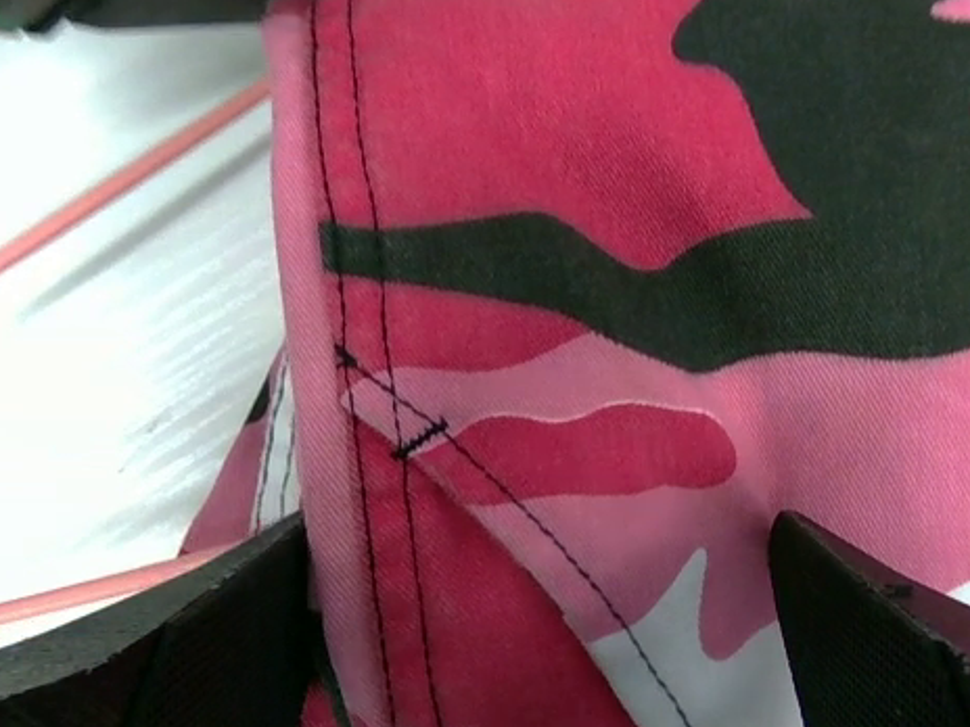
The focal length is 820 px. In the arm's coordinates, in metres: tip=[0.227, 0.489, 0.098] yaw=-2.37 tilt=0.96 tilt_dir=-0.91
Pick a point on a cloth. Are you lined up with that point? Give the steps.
Cloth: pixel (663, 260)
Going straight down, the gripper lands at: (546, 534)
Offset right in the picture: about 0.017 m
Offset up in the picture: about 0.048 m
Picture right, in the arm's axes = (cos(yaw), sin(yaw)) = (cos(-2.37), sin(-2.37)) = (-0.717, -0.697)
Picture up, in the arm's axes = (-sin(yaw), cos(yaw)) = (0.697, -0.717)
Move = offset right * picture right + offset up * picture up = 0.017 * (-0.717, -0.697) + 0.048 * (0.697, -0.717) = (0.021, -0.046) m
Goal = tip + move = (0.227, 0.489) + (0.021, -0.046) = (0.248, 0.443) m
Distance to move = sqrt(0.021^2 + (-0.046)^2) = 0.051 m
Lined up (within 0.02 m)? 0.051 >= 0.02, so no
